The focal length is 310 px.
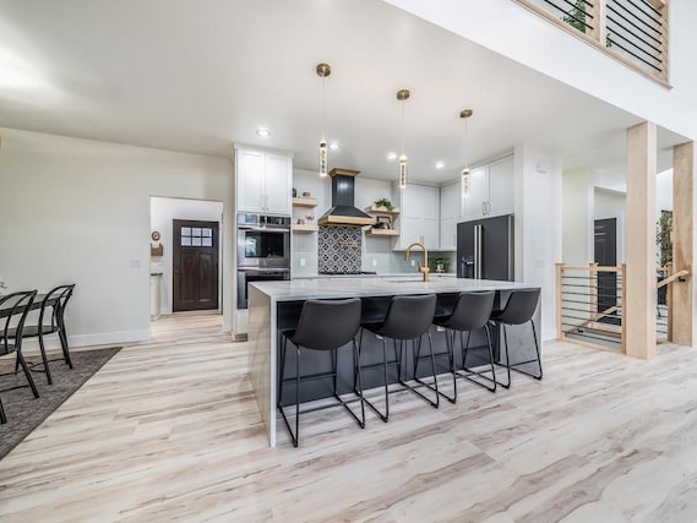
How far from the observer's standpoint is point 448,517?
1.30 metres

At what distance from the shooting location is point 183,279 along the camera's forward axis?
606 centimetres

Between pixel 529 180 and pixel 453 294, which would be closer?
pixel 453 294

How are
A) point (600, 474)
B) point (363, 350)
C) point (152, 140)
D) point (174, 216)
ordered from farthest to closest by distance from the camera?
point (174, 216), point (152, 140), point (363, 350), point (600, 474)

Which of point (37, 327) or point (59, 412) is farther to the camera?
point (37, 327)

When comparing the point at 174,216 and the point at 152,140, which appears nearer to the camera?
the point at 152,140

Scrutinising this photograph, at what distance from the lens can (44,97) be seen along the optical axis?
266 centimetres

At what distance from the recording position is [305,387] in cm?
227

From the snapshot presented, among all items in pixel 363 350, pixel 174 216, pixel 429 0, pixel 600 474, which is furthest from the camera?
pixel 174 216

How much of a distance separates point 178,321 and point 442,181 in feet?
17.6

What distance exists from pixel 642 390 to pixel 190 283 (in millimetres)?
6695

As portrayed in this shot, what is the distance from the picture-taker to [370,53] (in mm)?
2171

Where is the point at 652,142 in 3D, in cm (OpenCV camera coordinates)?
(325, -128, 344)

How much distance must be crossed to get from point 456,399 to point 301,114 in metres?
2.95

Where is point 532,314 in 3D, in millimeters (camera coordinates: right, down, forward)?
(1568, 453, 2700)

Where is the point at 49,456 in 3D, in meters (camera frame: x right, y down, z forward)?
(-1.64, 1.07, 1.59)

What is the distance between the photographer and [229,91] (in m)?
2.65

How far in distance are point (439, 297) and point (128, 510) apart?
7.70ft

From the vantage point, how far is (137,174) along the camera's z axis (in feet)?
12.8

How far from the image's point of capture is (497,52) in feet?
7.20

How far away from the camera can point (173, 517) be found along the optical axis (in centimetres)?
124

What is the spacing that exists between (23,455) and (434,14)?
349 cm

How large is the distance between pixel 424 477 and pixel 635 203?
3.81 meters
